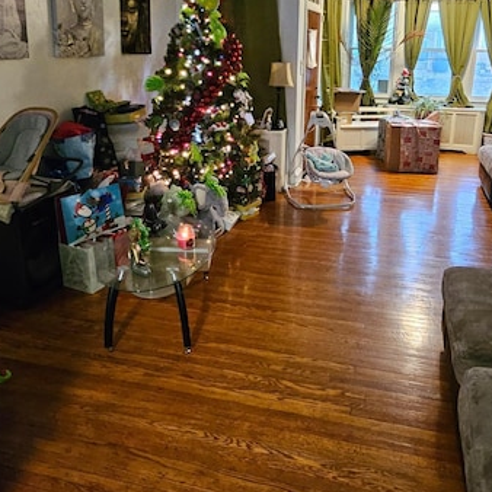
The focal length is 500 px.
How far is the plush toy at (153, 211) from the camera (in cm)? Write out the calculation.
Endpoints: (155, 181), (154, 235)
True size ≈ 34.6 cm
Apparent size = √((155 − 154)² + (235 − 181)²) = 54 px
Distance = focal length × true size ÷ apparent size = 500 × 34.6 ÷ 54 = 320.4 cm
